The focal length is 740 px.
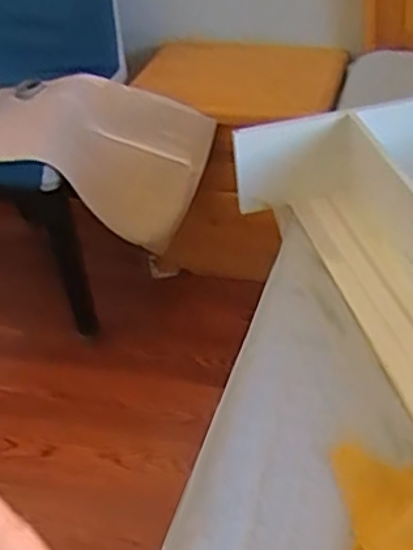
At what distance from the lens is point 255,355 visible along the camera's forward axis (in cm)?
96.6

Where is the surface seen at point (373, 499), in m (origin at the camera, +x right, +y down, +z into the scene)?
(0.171, 0.231, 0.734)

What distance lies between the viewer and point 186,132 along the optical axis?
1453 millimetres

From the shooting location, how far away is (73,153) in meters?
1.512

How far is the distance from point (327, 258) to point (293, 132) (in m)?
0.194

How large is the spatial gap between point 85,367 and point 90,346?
0.251 ft

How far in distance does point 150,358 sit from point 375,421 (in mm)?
805

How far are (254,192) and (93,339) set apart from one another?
636mm

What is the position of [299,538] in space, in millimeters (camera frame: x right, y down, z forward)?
(96, 269, 733)

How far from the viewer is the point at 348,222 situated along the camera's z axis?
107.3 centimetres

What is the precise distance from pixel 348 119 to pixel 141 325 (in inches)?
31.20

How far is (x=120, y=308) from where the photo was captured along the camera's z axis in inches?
68.09

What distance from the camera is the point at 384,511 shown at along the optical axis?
0.718 metres

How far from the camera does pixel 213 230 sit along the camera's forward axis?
5.653 ft

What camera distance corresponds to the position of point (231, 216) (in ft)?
5.043

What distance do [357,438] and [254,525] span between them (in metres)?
0.157

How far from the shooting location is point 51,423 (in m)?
1.474

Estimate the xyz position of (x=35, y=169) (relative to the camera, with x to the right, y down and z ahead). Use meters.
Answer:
(-0.291, -0.182, 1.335)
